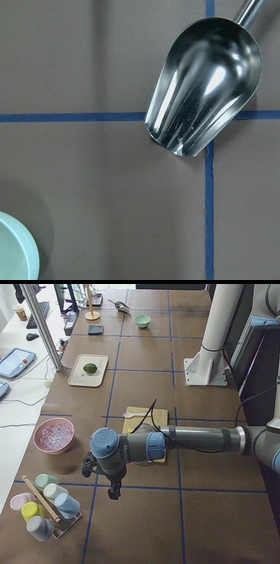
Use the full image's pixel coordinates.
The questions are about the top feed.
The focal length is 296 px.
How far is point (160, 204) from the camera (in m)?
0.343
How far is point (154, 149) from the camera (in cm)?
34.4
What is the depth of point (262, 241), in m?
0.332
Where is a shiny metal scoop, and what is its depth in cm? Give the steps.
Location: (203, 83)
Edges: (181, 155), (230, 20)
Apparent size = √((230 - 181)² + (155 - 20)²) = 144 px
Real size ≈ 14.7 cm
Depth = focal length × real size / apparent size = 296 × 14.7 / 144 = 30.2 cm
